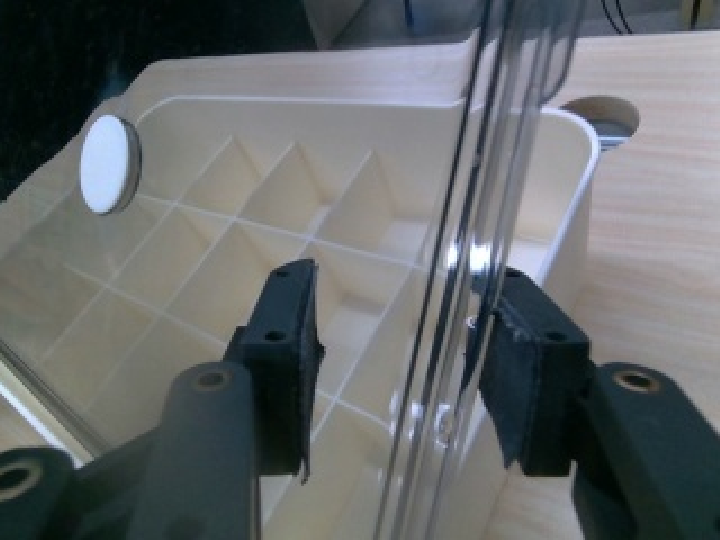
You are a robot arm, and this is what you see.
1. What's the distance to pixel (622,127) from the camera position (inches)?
approx. 11.2 inches
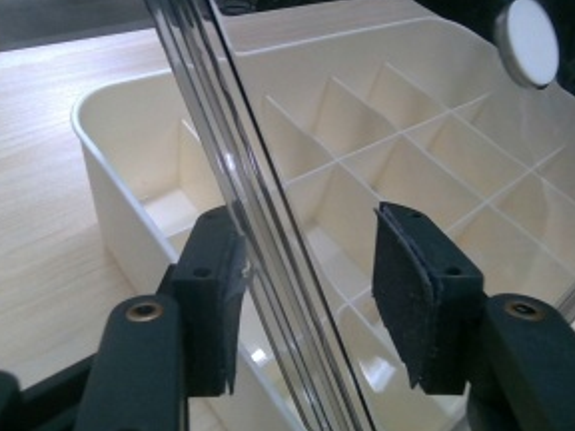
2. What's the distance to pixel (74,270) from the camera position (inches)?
approx. 8.1 inches
